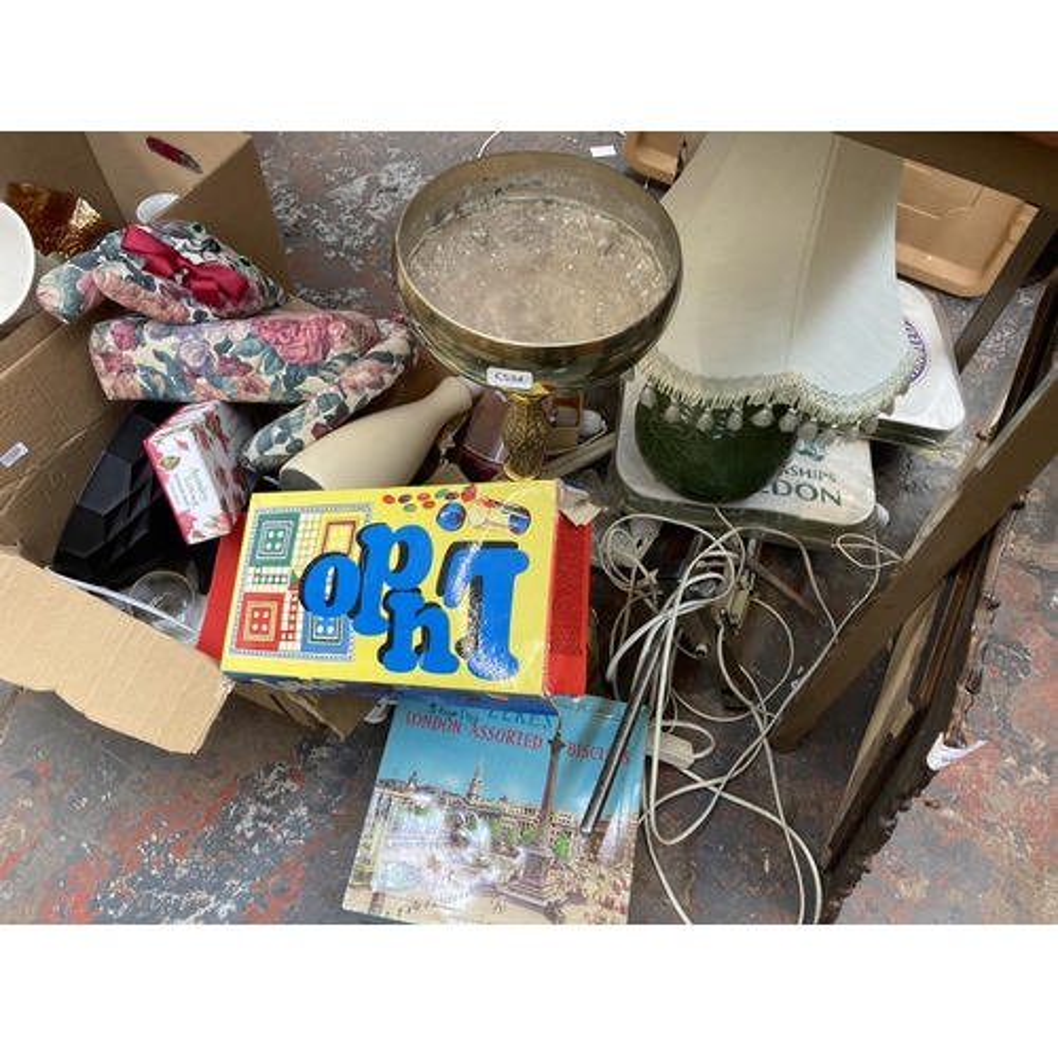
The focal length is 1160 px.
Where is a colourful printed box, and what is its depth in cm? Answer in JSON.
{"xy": [413, 591], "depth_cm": 85.1}
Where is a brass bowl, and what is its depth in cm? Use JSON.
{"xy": [546, 193], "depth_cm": 84.0}
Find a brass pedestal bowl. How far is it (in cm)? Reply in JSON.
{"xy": [534, 282], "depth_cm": 81.8}
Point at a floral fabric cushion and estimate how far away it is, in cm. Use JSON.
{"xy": [259, 367], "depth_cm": 96.4}
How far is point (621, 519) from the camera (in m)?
1.105
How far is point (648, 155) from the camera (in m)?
1.415
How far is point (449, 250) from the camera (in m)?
0.822
